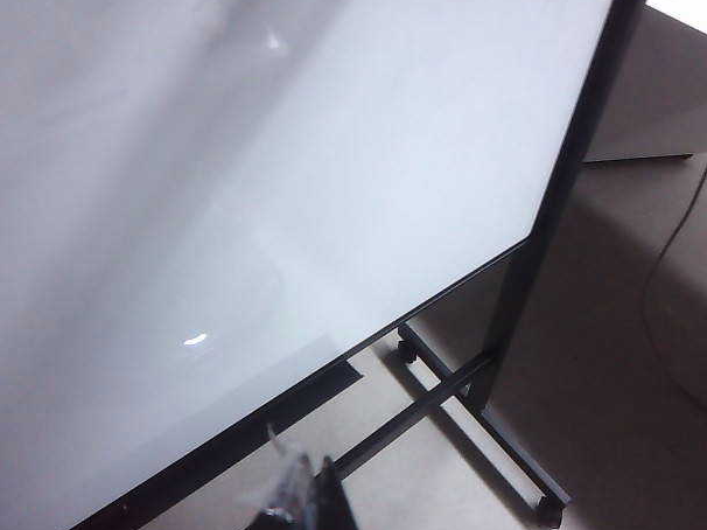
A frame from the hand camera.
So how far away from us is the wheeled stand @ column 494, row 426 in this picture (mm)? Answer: 1156 millimetres
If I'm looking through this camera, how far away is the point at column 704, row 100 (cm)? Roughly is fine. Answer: 161 centimetres
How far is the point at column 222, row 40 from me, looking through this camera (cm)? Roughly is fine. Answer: 29 centimetres
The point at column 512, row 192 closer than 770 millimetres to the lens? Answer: yes
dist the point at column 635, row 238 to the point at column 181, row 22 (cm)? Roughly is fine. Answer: 165 centimetres
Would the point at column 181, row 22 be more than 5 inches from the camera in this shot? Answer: yes
